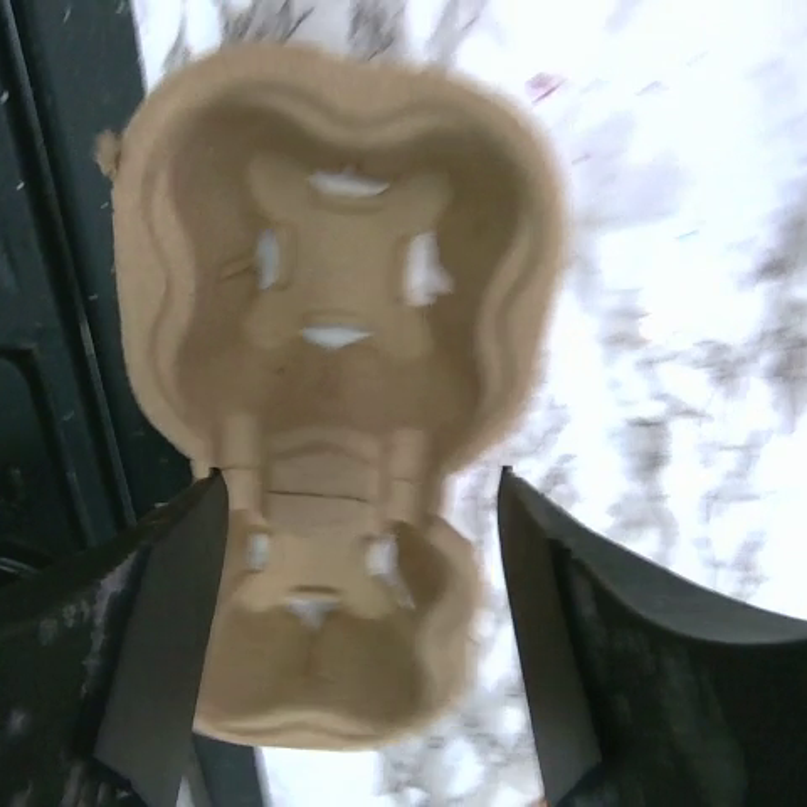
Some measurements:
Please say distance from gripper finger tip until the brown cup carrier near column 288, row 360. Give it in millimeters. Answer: 69
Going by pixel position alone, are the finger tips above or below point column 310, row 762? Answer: above
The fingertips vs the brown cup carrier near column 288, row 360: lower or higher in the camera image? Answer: lower
